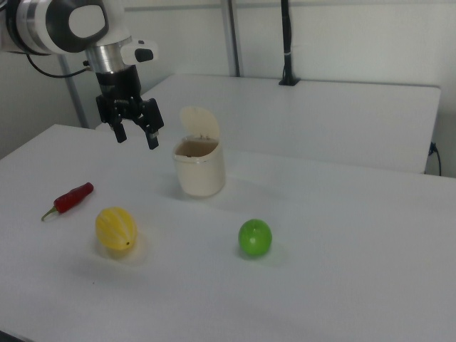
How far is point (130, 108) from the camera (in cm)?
83.4
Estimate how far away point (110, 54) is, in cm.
75.8
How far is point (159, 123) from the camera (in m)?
0.84
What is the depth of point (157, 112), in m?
0.83
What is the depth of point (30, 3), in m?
0.66
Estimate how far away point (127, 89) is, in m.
0.80
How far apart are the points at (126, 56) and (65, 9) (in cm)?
14.2
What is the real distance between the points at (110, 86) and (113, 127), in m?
0.13
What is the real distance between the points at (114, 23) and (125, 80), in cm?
10.1
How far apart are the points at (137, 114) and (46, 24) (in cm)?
24.0
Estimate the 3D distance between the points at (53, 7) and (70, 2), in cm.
2.6
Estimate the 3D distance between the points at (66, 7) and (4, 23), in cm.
12.2
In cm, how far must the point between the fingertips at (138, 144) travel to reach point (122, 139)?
4.5
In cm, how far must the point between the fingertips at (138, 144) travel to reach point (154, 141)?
5.8
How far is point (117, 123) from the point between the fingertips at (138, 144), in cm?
6.2
